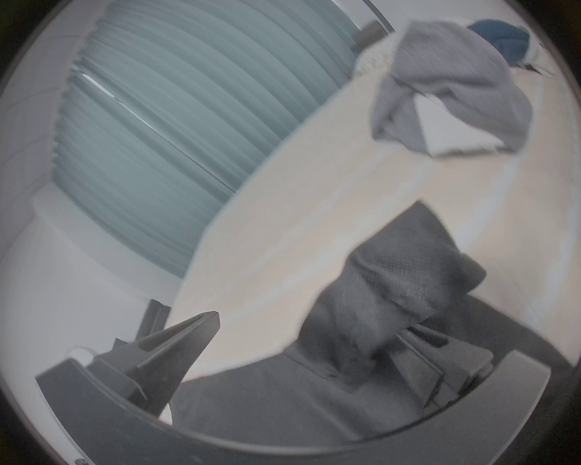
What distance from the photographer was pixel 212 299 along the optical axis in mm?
345

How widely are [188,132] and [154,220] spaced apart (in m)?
1.02

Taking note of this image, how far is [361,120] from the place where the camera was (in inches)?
11.80

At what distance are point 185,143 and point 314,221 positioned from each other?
1360 mm

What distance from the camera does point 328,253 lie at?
17.7cm

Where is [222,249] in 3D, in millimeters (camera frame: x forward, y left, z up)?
(514, 232, -58)

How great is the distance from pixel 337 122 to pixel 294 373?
55.1 centimetres

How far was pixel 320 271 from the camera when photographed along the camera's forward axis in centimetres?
17.0

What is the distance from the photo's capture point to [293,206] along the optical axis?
302mm

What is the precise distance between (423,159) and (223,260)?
47.9 centimetres

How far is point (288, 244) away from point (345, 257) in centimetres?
10.6

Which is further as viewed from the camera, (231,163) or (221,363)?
(231,163)

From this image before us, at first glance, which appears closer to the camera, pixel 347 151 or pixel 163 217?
pixel 347 151

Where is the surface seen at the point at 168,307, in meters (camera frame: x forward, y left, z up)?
(1.638, 1.590, -0.980)

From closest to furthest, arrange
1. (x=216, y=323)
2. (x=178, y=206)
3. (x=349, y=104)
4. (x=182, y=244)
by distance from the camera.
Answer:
(x=216, y=323)
(x=349, y=104)
(x=178, y=206)
(x=182, y=244)

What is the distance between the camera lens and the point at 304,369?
0.360 feet

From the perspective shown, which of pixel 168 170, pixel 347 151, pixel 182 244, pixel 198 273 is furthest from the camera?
pixel 182 244

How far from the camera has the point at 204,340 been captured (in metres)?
0.07

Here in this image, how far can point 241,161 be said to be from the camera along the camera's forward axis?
3.878ft

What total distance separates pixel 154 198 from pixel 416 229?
6.068 ft

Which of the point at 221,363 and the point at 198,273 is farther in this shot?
the point at 198,273

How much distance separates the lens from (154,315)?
57.03 inches

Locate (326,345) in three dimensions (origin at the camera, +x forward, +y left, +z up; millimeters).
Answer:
(110, -29, -91)
